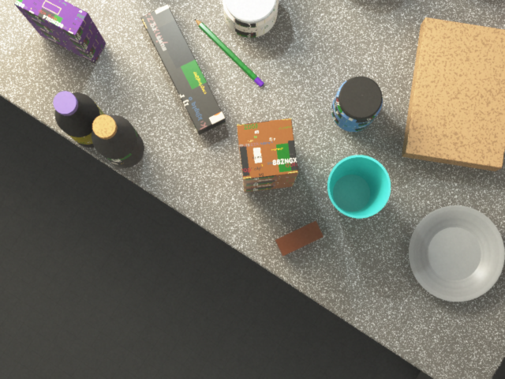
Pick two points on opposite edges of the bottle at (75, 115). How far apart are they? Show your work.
True size ≈ 6.2 cm
Edge pixels: (69, 136), (83, 94)
Apparent size = √((83 − 69)² + (136 − 94)²) = 44 px
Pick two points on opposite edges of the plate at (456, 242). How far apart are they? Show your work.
True size ≈ 14.2 cm
Edge pixels: (456, 205), (456, 301)
Apparent size = 301 − 205 = 96 px
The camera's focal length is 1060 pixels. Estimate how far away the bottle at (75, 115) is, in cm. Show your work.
Depth = focal length × true size ÷ apparent size = 1060 × 6.2 ÷ 44 = 149.4 cm
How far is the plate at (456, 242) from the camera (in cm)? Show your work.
Depth = focal length × true size ÷ apparent size = 1060 × 14.2 ÷ 96 = 156.8 cm
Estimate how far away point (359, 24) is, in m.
1.63
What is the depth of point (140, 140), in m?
1.57
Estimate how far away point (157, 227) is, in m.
2.33
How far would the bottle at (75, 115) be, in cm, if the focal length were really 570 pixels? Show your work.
Depth = focal length × true size ÷ apparent size = 570 × 6.2 ÷ 44 = 80.3 cm
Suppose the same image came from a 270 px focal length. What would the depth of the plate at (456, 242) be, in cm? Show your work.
Depth = focal length × true size ÷ apparent size = 270 × 14.2 ÷ 96 = 39.9 cm
